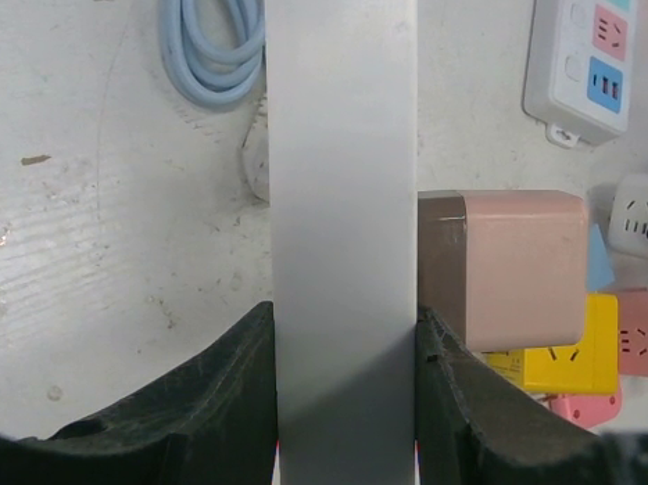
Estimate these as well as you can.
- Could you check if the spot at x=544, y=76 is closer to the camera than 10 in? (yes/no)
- no
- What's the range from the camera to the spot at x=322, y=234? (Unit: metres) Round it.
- 0.12 m
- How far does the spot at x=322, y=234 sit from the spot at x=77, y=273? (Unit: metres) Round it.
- 0.21 m
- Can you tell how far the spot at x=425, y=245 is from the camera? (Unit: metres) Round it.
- 0.15 m
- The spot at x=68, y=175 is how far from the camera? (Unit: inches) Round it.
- 12 in
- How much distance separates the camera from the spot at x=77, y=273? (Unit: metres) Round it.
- 0.30 m
